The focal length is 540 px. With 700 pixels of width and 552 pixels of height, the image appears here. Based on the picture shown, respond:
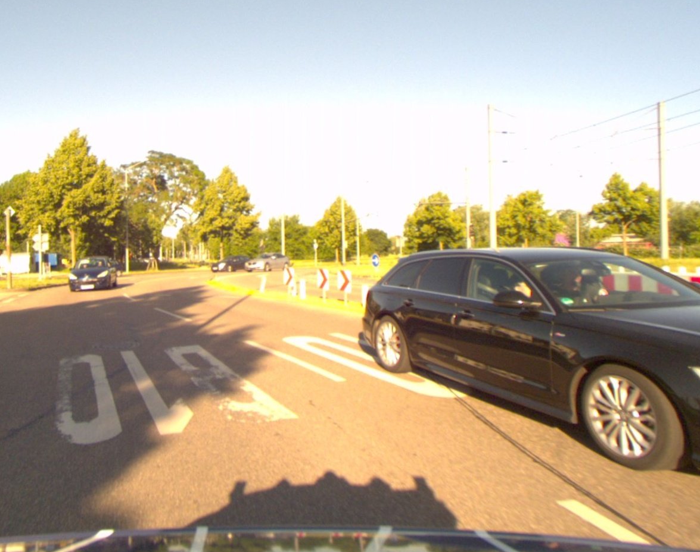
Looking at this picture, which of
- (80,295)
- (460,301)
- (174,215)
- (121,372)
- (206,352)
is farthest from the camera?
(174,215)

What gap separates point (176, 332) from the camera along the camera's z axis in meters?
10.4

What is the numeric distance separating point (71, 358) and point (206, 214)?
169 ft

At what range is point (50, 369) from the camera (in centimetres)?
700

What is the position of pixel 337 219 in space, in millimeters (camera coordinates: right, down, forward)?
(-2482, -7965, 78061)

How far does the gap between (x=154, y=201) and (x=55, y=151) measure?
2475 cm

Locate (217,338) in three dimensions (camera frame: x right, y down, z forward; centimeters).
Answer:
(-241, 114, 953)

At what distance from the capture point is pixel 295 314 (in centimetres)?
1287

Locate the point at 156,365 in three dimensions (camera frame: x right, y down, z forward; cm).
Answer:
(-282, 132, 749)

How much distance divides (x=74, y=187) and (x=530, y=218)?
180ft

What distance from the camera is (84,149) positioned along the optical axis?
40.6 metres

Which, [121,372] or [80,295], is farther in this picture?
[80,295]

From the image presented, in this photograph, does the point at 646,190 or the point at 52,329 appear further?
the point at 646,190

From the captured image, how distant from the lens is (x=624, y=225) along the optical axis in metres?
74.4

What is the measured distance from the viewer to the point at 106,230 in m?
44.1

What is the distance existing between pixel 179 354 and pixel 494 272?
4.68 meters

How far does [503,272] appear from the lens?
6107 millimetres

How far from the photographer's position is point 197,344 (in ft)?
29.5

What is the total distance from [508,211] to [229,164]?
36.2 m

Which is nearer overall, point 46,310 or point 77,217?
point 46,310

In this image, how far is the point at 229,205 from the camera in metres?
61.0

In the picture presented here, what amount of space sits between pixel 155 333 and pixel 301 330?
2.91 m

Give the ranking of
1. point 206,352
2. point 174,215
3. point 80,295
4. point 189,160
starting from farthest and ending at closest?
point 189,160 > point 174,215 > point 80,295 > point 206,352
